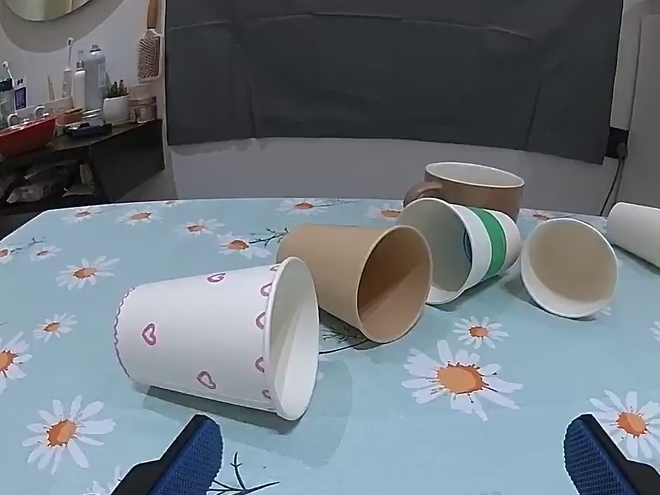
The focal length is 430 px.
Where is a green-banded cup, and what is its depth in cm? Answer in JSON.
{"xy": [462, 250], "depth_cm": 28.0}
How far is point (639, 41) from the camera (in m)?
0.884
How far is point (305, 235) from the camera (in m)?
0.271
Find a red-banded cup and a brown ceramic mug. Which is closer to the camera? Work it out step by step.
Red-banded cup: pixel (569, 268), depth ≈ 30.5 cm
Brown ceramic mug: pixel (472, 188), depth ≈ 36.0 cm
Depths: 30.5 < 36.0
Answer: red-banded cup
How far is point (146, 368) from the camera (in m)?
0.174
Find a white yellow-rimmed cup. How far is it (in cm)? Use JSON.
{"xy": [652, 237], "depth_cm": 39.7}
